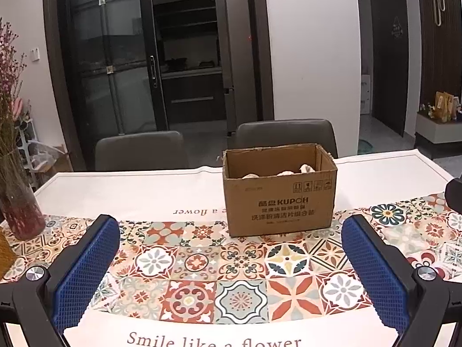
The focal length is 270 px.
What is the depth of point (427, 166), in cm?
74.1
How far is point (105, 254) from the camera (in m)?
0.097
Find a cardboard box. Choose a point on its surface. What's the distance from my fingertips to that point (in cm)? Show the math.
Where the fingertips would meet: at (229, 210), depth ≈ 13.1 cm
Cardboard box: at (271, 202), depth ≈ 53.4 cm
Ahead = object depth - fingertip depth = 53.4 - 13.1 = 40.3 cm
Right of the fingertips ≈ 8.3 cm
Down from the fingertips ≈ 9.3 cm
Total distance = √(ahead² + right² + down²) = √(40.3² + 8.3² + 9.3²) = 42.2 cm
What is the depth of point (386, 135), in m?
2.892
